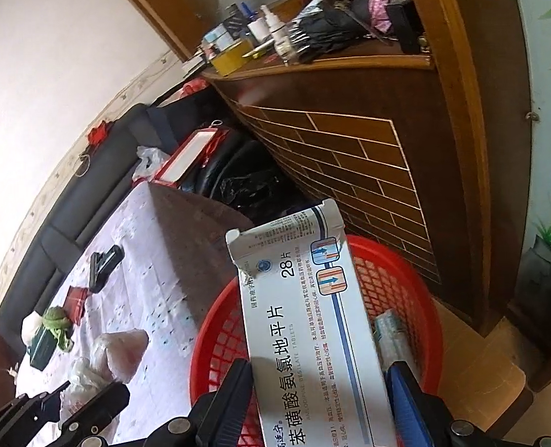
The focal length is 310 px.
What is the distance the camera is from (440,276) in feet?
2.24

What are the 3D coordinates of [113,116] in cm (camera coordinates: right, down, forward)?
(-94.7, -66.2, 156.6)

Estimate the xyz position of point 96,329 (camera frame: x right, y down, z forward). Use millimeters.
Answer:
(-339, 176, 486)

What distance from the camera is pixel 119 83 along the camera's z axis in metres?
1.52

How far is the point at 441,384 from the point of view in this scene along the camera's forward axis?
0.892 feet

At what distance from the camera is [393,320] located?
0.740 ft

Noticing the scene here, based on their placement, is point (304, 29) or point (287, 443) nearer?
point (287, 443)

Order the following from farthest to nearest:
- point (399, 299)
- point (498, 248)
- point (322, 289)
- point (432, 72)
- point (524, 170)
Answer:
point (498, 248) > point (524, 170) > point (432, 72) > point (399, 299) > point (322, 289)

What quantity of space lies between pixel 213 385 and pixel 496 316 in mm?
815

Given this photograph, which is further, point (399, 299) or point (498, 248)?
point (498, 248)

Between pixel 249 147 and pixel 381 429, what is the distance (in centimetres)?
115.5

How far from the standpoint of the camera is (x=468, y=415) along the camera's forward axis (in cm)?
23.6

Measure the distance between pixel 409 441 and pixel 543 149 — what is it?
481 millimetres

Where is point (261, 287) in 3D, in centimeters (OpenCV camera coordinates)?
(-0.6, 2.6, 12.6)

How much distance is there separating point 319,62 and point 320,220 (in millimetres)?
382

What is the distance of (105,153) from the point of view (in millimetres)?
1461

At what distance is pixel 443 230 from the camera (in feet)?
1.75

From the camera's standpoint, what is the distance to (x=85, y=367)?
0.16 m

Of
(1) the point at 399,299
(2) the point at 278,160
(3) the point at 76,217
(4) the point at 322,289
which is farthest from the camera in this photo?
(3) the point at 76,217

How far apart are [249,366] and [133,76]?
1892 mm

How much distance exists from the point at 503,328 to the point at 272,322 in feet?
3.13

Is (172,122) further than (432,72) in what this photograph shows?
Yes

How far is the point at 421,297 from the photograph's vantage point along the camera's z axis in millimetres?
179
